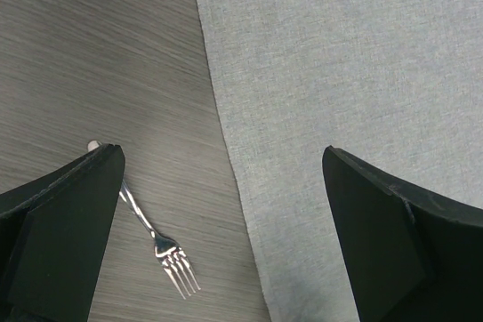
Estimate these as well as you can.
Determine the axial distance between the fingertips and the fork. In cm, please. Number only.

2.5

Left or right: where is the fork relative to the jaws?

left

